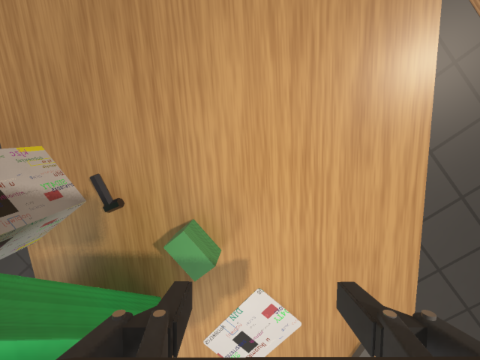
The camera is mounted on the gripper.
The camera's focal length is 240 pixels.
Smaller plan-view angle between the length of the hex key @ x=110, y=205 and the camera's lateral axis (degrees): 67
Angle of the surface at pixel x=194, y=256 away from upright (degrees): 90
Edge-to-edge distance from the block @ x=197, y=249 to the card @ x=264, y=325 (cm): 4.9
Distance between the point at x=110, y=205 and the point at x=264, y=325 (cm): 18.0
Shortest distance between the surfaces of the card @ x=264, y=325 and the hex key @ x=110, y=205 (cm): 14.1
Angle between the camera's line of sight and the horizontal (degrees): 77
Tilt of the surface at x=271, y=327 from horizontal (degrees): 0
